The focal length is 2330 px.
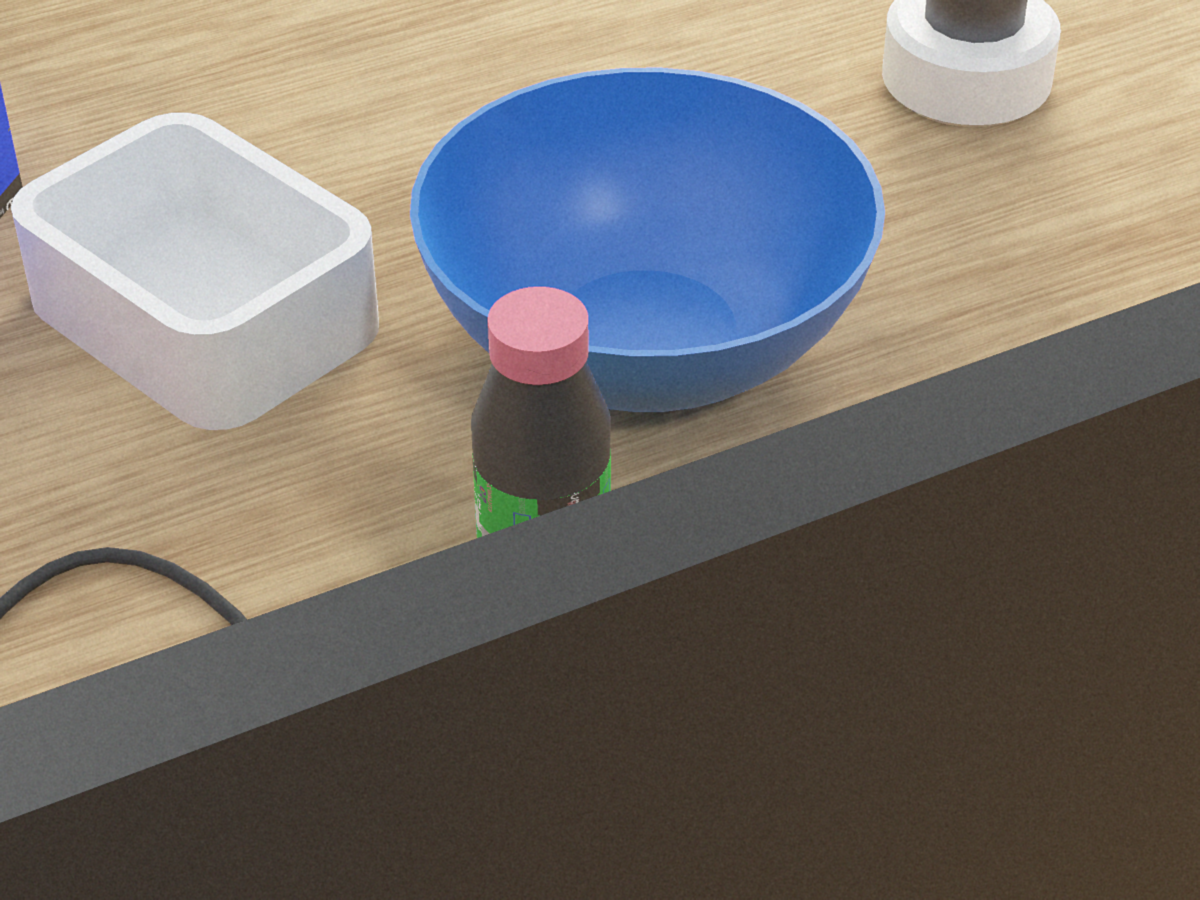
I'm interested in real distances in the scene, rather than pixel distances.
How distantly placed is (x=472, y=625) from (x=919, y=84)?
69.1 centimetres

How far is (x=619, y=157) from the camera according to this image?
927 mm

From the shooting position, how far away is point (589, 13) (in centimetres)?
106.4

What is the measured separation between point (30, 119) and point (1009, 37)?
0.42m

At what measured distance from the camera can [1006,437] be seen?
0.37 metres

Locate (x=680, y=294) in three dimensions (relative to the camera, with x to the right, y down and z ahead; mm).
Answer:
(32, -61, 910)

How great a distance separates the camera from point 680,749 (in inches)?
14.91

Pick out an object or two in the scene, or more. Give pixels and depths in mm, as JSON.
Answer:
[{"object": "tray", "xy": [203, 263], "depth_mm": 926}]

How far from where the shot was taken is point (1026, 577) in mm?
394

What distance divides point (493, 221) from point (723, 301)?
9.5 cm

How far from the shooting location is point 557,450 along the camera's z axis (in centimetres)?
70.6

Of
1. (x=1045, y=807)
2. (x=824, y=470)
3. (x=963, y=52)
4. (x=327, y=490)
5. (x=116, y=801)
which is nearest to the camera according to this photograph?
(x=116, y=801)

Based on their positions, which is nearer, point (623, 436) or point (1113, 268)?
point (623, 436)

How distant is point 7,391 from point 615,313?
23.3 cm

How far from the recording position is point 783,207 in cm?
90.9

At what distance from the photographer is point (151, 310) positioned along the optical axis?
83.7cm

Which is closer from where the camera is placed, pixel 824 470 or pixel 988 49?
pixel 824 470

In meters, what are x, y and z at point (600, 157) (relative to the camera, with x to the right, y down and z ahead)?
(0.000, -0.117, 0.926)
